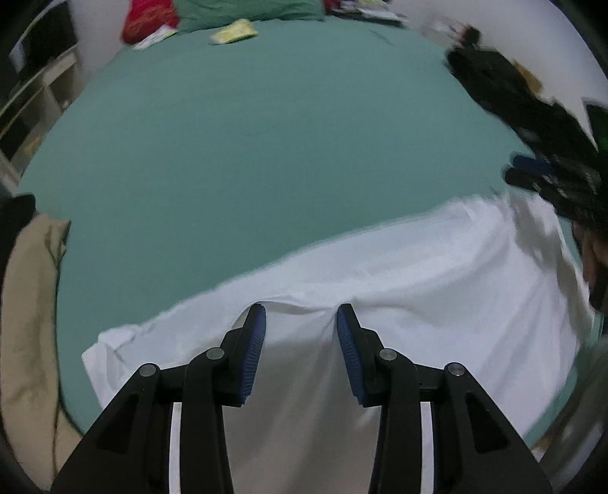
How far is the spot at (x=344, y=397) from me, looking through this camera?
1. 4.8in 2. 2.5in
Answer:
1.
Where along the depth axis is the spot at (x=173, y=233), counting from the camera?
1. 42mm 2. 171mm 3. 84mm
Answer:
2.
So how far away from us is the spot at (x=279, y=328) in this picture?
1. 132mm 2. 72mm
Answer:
1.
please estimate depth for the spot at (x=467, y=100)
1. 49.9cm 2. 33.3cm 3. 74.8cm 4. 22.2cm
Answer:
2.
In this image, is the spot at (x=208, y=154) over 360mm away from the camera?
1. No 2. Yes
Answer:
1.
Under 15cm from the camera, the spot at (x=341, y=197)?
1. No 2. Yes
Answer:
1.
